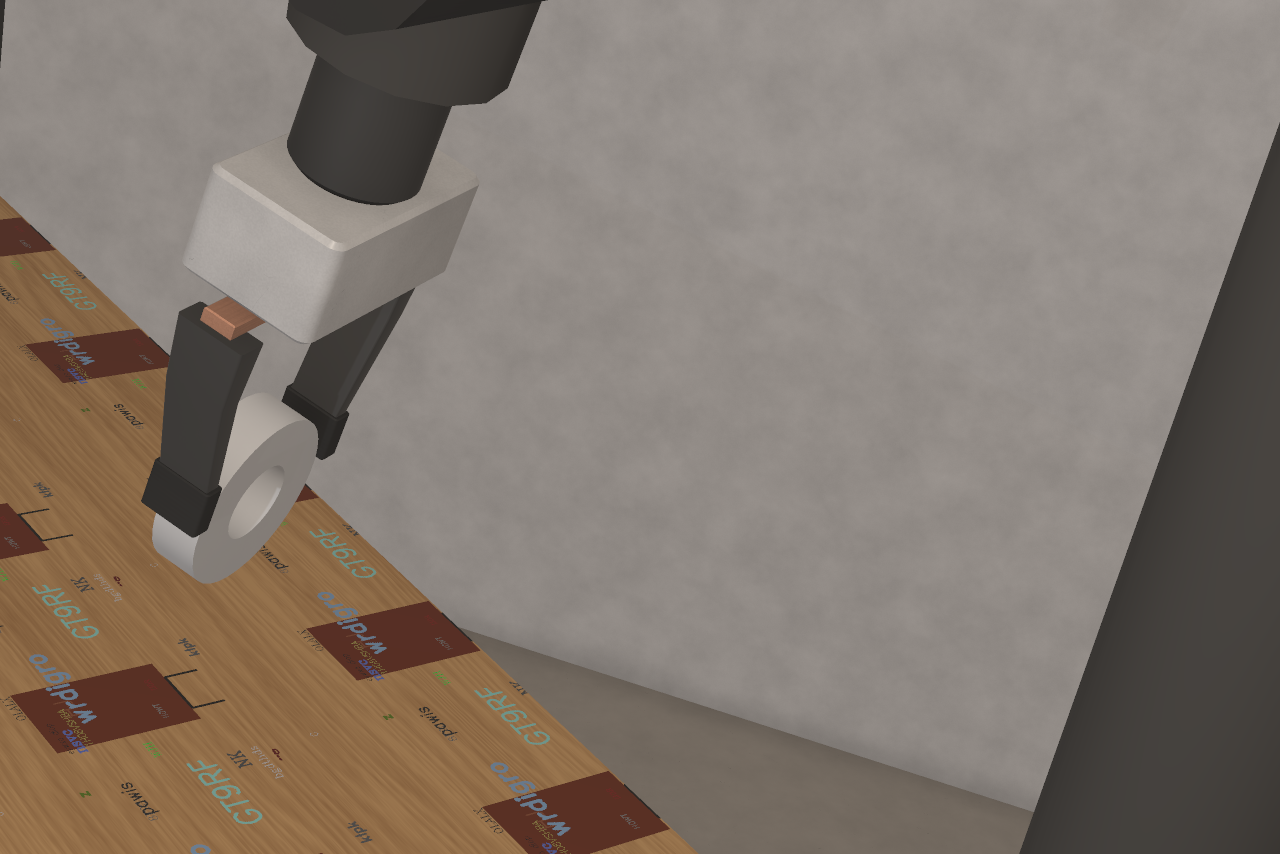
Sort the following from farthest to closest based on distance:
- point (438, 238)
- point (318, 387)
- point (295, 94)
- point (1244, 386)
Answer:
1. point (295, 94)
2. point (318, 387)
3. point (438, 238)
4. point (1244, 386)

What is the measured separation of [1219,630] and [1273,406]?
62 millimetres

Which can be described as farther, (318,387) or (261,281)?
(318,387)

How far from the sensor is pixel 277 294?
2.912 feet

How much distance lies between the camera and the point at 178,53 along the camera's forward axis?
2943 millimetres

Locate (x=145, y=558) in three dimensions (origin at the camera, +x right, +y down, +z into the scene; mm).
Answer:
(-263, 70, 1429)

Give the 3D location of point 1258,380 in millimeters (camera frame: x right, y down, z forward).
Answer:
(151, -11, 656)

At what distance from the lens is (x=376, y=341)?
0.99 m

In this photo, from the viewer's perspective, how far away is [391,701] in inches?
53.26

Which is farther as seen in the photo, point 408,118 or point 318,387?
point 318,387

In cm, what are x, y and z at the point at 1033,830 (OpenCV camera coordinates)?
(11.1, 11.4, 75.7)

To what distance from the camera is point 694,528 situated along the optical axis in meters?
3.00

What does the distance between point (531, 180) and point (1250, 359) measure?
225.4 cm

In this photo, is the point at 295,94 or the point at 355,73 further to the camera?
the point at 295,94

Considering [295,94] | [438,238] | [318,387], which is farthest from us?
[295,94]

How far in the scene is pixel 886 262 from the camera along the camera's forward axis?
9.195 feet

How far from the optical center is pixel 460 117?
287.6cm

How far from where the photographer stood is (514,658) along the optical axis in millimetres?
3102

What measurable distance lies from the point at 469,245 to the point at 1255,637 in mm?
2298

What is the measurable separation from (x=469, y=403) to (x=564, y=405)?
0.11 m

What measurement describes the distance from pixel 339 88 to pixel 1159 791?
35.6 centimetres

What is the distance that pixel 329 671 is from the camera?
4.483 feet

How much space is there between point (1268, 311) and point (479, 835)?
2.277ft
